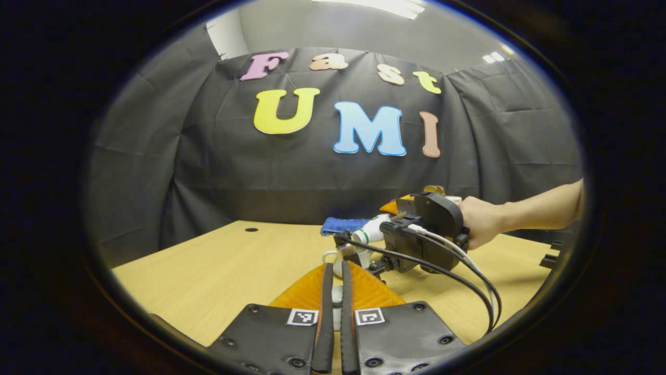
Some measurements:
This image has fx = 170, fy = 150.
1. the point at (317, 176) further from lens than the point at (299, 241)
Yes
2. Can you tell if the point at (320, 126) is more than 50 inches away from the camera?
No
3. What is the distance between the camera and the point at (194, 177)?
Measured from the camera, the point at (194, 177) is 26.4 inches away.
